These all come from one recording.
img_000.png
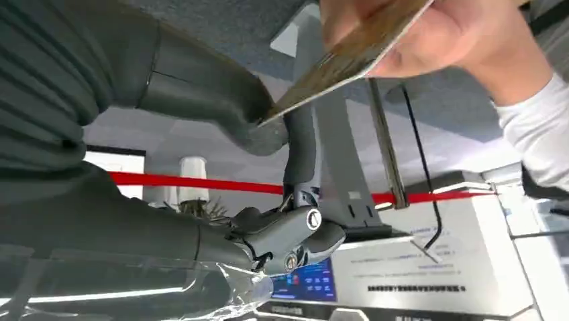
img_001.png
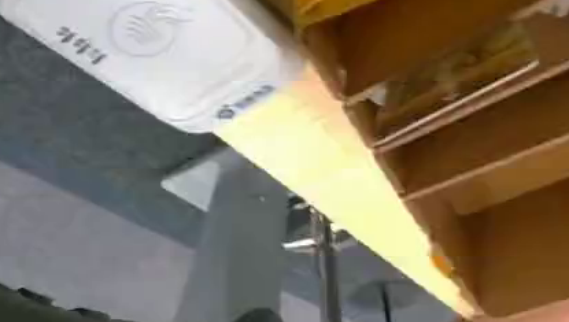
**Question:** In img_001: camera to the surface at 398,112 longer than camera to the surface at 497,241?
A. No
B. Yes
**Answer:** A

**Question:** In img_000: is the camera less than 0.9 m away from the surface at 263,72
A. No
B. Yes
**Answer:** A

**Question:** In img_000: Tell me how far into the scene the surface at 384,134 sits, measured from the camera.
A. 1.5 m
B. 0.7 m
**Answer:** A

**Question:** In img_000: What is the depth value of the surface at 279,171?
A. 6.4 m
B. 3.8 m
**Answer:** B

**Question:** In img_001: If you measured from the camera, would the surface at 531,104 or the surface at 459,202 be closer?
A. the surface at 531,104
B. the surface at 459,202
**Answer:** A

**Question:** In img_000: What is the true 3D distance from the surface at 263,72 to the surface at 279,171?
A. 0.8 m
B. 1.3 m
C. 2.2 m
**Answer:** C

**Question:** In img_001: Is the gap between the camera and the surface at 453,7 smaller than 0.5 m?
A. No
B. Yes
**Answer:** B

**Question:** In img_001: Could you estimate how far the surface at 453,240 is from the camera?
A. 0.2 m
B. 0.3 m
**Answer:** B

